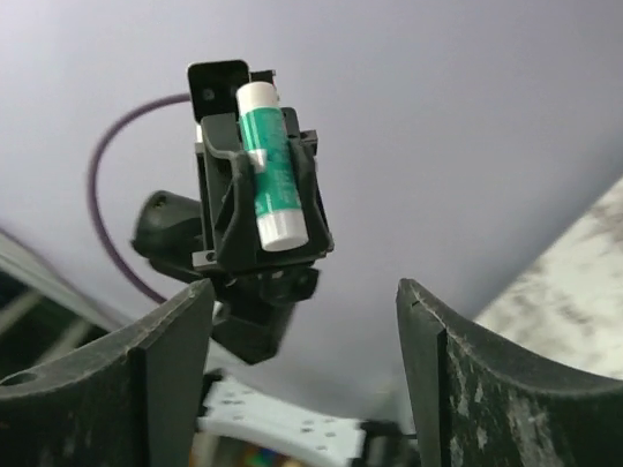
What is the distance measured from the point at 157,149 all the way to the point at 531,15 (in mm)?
585

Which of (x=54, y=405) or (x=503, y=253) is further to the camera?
(x=503, y=253)

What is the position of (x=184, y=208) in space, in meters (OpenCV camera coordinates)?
(-0.097, -0.019, 0.348)

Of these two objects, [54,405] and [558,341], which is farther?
[558,341]

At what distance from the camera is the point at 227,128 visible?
10.76 inches

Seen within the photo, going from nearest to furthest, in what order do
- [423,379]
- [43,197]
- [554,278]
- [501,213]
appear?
[423,379]
[554,278]
[501,213]
[43,197]

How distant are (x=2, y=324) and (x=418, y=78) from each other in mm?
2659

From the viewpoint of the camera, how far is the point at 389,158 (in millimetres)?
704

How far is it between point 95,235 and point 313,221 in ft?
2.185

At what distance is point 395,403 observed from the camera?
2.646 ft

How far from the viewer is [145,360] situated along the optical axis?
0.092 m

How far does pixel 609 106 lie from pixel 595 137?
47 mm

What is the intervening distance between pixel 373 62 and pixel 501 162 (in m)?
0.250

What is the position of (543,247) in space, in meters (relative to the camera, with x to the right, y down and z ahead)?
(0.386, 0.023, 0.738)

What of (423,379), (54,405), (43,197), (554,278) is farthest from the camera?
(43,197)

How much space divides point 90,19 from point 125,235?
1.118ft

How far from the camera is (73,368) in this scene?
80 millimetres

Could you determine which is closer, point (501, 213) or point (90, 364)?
point (90, 364)

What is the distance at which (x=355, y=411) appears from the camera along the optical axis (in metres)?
0.904

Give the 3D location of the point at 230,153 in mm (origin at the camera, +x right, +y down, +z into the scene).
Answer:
(-42, -41, 233)

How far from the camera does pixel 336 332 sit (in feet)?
2.747

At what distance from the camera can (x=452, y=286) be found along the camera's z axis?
78.1 centimetres

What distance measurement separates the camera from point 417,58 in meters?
0.644
